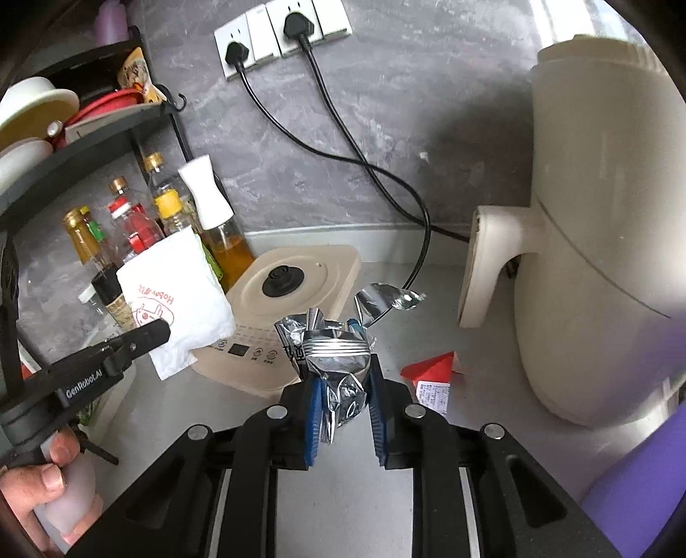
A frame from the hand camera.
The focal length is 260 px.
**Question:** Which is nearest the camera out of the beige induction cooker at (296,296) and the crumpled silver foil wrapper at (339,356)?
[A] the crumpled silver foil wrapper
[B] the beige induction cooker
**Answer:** [A] the crumpled silver foil wrapper

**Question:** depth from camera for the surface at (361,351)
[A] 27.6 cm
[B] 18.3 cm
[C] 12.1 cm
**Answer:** [C] 12.1 cm

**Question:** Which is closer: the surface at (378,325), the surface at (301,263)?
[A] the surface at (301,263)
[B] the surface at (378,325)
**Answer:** [B] the surface at (378,325)

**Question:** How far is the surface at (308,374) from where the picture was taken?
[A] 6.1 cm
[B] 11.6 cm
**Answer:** [B] 11.6 cm

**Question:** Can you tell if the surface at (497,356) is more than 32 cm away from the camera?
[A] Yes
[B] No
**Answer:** [B] No

